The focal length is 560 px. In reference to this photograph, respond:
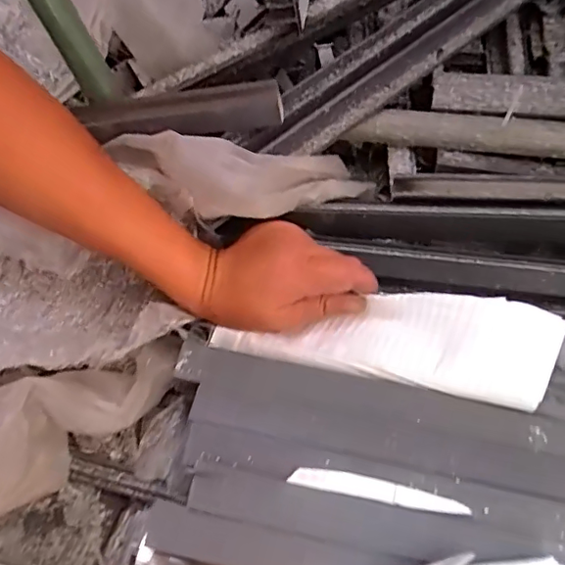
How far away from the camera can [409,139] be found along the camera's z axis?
46.1 cm

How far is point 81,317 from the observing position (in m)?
0.420

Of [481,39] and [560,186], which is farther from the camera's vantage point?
[481,39]

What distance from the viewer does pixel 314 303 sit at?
38.3cm

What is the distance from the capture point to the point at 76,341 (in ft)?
1.325

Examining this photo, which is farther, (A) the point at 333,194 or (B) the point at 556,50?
(B) the point at 556,50

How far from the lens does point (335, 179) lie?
0.452m

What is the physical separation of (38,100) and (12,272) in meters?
0.156

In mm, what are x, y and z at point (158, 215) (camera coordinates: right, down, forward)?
(-84, -44, 380)

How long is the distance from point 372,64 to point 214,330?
0.252m

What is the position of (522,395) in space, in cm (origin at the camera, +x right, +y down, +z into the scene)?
(14.8, 7.0, 34.3)

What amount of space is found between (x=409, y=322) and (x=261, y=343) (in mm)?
103

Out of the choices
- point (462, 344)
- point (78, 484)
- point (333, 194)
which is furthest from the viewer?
point (333, 194)

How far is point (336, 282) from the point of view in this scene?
1.228 ft

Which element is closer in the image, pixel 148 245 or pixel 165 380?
pixel 148 245

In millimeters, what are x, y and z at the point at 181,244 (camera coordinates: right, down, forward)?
(-70, -26, 390)

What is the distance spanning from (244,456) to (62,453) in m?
0.154

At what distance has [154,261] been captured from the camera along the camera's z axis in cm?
38.0

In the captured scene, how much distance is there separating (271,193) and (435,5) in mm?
223

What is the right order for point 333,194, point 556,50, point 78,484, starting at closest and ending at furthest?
point 78,484, point 333,194, point 556,50

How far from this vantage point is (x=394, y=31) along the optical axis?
1.521ft

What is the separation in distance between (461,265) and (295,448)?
190 mm

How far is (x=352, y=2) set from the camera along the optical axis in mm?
481
